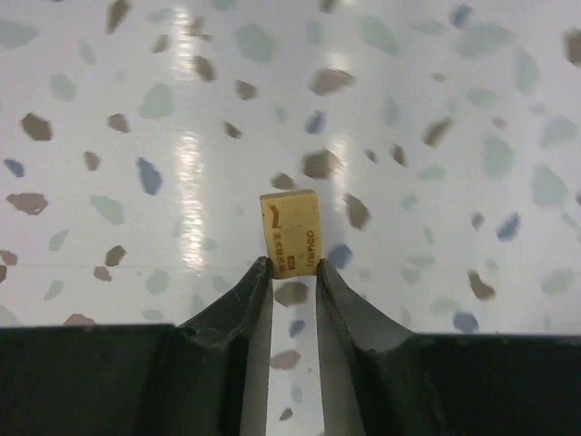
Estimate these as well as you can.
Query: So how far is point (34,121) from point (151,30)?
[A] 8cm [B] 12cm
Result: A
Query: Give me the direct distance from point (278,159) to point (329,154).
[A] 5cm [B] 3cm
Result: B
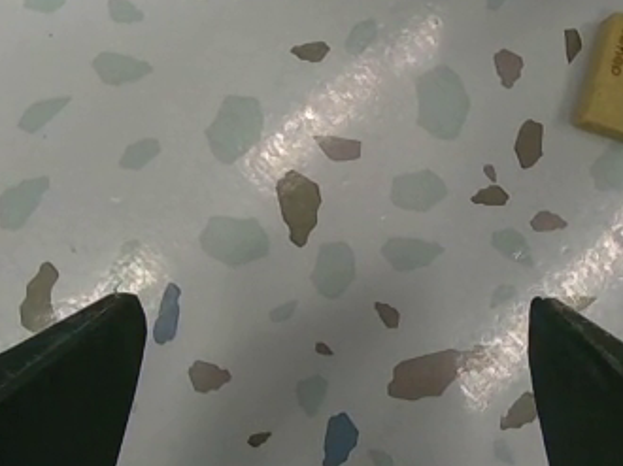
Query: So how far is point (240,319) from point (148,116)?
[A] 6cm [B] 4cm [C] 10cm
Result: A
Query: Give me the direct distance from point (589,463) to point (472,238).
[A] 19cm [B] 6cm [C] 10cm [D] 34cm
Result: C
